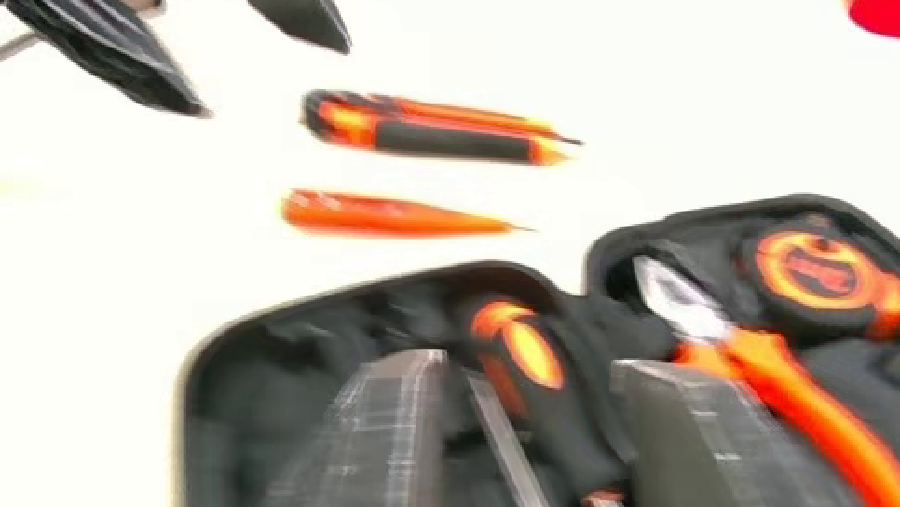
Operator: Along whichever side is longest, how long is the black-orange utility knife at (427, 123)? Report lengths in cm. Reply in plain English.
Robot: The span of the black-orange utility knife at (427, 123) along its longest direction is 14.4 cm.
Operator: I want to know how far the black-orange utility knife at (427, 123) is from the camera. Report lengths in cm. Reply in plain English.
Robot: Along the camera's viewing axis, the black-orange utility knife at (427, 123) is 37.3 cm out.
